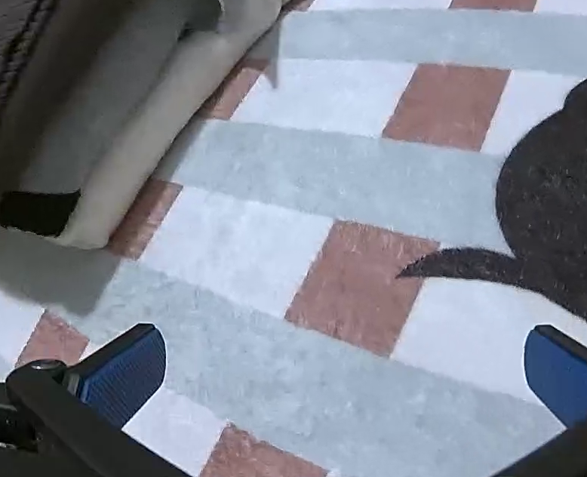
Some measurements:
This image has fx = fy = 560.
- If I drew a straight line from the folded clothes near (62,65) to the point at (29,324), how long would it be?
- 20.6 cm
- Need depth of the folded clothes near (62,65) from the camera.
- 33.6 cm
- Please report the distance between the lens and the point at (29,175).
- 33.8 cm
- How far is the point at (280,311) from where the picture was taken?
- 31.7 cm
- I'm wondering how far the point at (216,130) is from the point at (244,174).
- 6.1 cm
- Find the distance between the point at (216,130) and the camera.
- 43.2 cm
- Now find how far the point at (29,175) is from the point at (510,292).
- 29.7 cm
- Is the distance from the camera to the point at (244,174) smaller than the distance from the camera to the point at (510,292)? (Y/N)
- N
